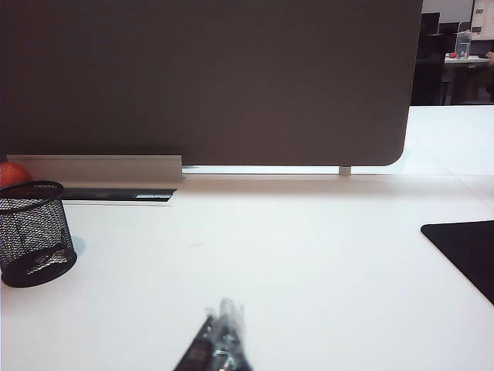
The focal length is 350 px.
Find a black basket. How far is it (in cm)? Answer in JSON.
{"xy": [36, 249], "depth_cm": 41.2}
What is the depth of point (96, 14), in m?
0.62
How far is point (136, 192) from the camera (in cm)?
65.9
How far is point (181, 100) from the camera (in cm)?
66.6
